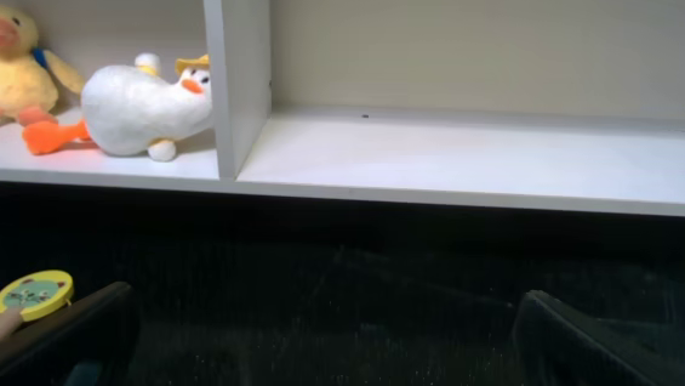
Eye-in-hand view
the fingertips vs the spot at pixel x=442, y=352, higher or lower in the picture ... higher
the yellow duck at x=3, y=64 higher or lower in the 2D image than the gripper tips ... higher
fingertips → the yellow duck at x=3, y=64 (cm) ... 44.0
